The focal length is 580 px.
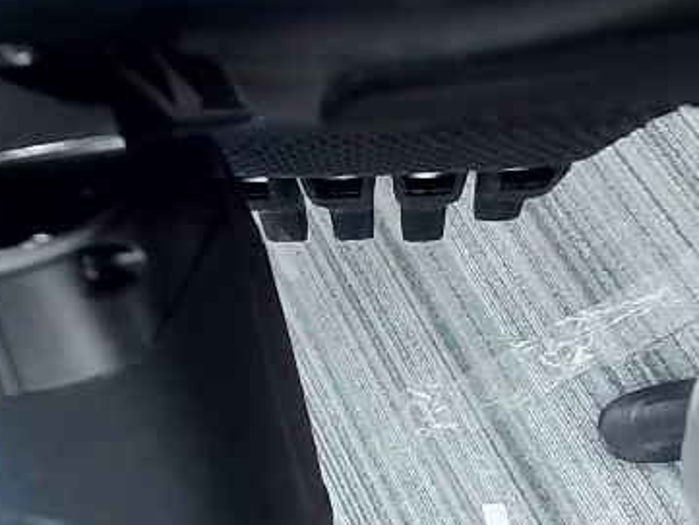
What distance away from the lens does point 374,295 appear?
0.644 metres

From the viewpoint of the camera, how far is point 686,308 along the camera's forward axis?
525 millimetres

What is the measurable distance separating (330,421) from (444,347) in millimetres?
151

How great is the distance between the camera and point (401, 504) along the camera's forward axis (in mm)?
580

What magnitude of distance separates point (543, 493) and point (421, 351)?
181mm

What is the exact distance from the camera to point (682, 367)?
515 millimetres

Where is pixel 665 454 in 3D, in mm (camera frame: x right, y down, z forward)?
(274, 167, 491)

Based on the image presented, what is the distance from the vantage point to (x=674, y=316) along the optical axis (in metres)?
0.527

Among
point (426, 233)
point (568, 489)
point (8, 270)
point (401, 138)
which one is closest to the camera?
point (8, 270)

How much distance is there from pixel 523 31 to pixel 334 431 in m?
0.615

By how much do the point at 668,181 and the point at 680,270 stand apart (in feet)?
0.277

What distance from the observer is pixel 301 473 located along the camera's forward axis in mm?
63

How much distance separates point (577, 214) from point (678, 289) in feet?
0.376

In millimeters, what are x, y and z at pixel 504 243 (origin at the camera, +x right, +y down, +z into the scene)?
(158, -18, 598)

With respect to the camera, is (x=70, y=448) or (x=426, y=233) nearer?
(x=70, y=448)

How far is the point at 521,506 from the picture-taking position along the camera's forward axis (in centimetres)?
53.8

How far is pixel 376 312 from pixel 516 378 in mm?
163

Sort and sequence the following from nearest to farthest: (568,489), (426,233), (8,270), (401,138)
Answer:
1. (8,270)
2. (401,138)
3. (426,233)
4. (568,489)

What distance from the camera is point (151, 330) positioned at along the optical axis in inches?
1.71

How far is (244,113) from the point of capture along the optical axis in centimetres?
5.2

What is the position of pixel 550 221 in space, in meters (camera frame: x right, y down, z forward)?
(0.200, -0.039, 0.585)

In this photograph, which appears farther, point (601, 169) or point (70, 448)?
point (601, 169)

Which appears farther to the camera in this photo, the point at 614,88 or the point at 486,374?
the point at 486,374
